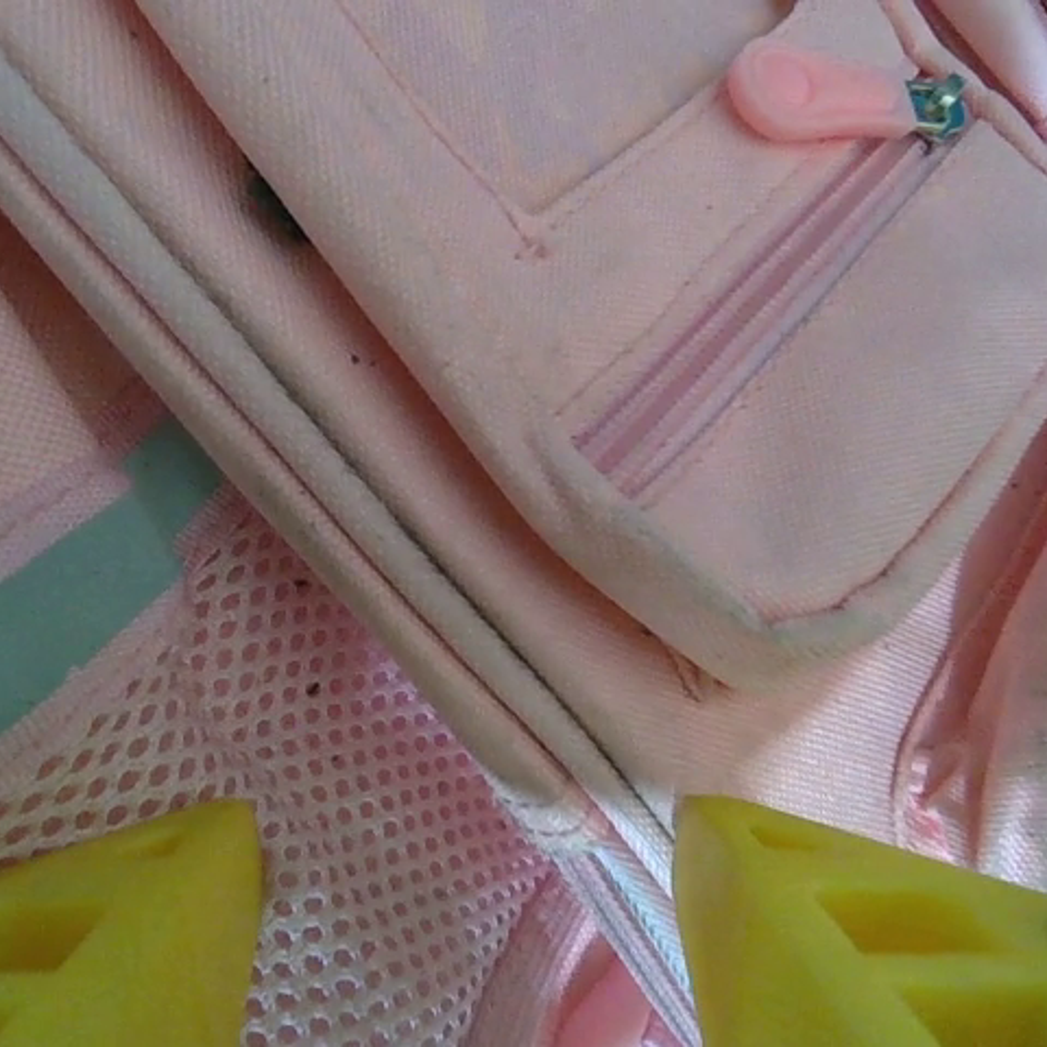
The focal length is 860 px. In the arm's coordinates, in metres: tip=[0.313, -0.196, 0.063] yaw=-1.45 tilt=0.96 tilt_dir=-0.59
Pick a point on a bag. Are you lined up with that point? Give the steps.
Bag: at (393, 354)
Where the gripper would land if it went straight down: (413, 834)
Offset right in the image ≈ -0.017 m
Offset up in the image ≈ 0.049 m
Image right, in the arm's axes = (cos(yaw), sin(yaw)) = (cos(-1.45), sin(-1.45)) = (0.121, -0.993)
Image up, in the arm's axes = (-sin(yaw), cos(yaw)) = (0.993, 0.121)
Move = offset right × image right + offset up × image up = -0.017 × (0.121, -0.993) + 0.049 × (0.993, 0.121) = (0.047, 0.023) m
New position = tip + move = (0.313, -0.196) + (0.047, 0.023) = (0.360, -0.173) m
Length of the move = √(0.047² + 0.023²) = 0.052 m
Lined up (within 0.02 m)? 0.052 ≥ 0.02, so no
